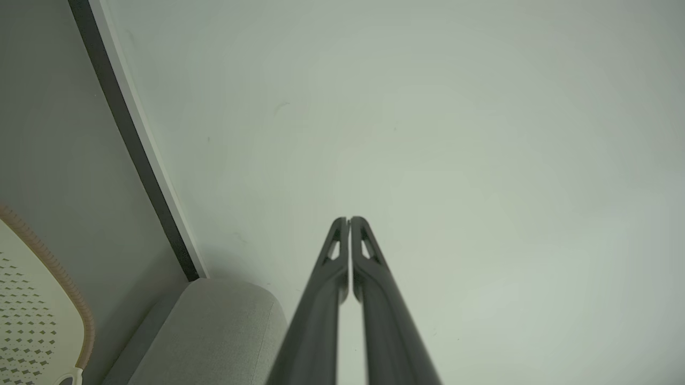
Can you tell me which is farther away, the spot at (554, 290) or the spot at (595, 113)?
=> The spot at (554, 290)
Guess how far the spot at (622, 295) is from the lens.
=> Approximately 0.868 m
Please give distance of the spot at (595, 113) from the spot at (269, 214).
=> Approximately 0.796 m
